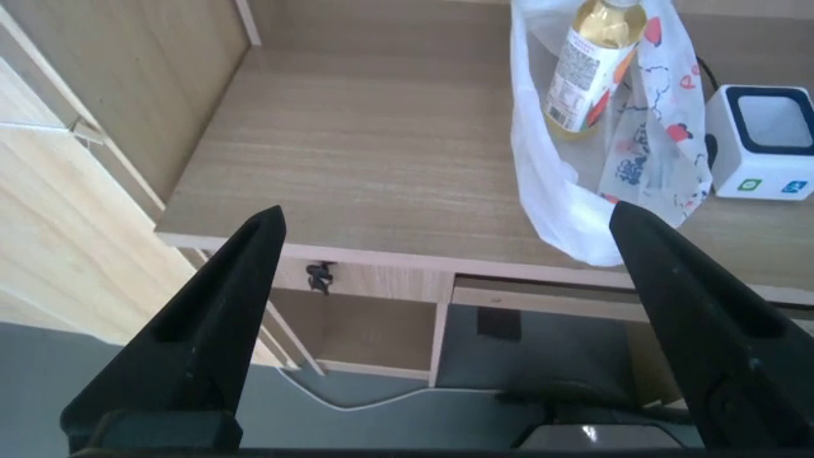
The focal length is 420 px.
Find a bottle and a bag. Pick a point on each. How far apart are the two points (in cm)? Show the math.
Bottle: pixel (606, 31), depth ≈ 39.6 cm
Bag: pixel (649, 146), depth ≈ 46.7 cm
Gap across the image ≈ 12.5 cm
Depth gap = 46.7 − 39.6 = 7.1 cm
Distance = √(gap across the image² + depth gap²) = √(12.5² + 7.1²) = 14.4 cm
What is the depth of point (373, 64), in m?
0.583
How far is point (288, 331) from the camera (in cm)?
77.1
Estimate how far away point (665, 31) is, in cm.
45.3
